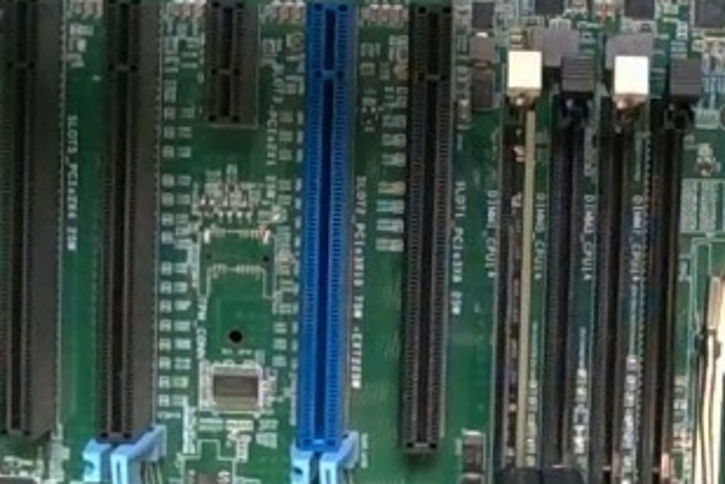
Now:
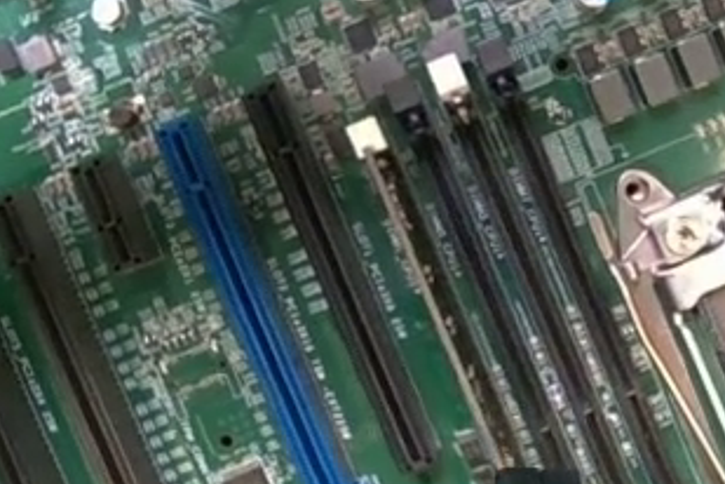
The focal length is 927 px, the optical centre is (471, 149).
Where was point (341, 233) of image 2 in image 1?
[442, 184]
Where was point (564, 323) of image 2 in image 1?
[620, 370]
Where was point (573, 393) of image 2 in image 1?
[600, 444]
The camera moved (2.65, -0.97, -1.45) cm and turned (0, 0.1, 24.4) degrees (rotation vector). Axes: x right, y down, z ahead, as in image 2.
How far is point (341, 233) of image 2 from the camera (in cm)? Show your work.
Match in image 1: (442, 184)
Lens distortion: small
Corrected for the turn = (442, 184) rotated by (0, -0.1, -24.4) degrees = (457, 193)
Parallax in x = 457 - 341 = 116 px
Pixels from centre = 457 - 471 = -14 px
Depth = (focal length × move right - pixels from centre × move ahead) / parallax = (927 × 2.65 - (-14) × (-1.45)) / 116 = (2456.55 - 20.3) / 116 = 2436.25 / 116 = 21.0 cm
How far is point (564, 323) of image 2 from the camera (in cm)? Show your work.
Match in image 1: (620, 370)
Lens distortion: small
Corrected for the turn = (620, 370) rotated by (0, -0.1, -24.4) degrees = (696, 289)
Parallax in x = 696 - 564 = 132 px
Pixels from centre = 696 - 471 = 225 px
Depth = (focal length × move right - pixels from centre × move ahead) / parallax = (927 × 2.65 - 225 × (-1.45)) / 132 = (2456.55 - (-326.25)) / 132 = 2782.8 / 132 = 21.1 cm
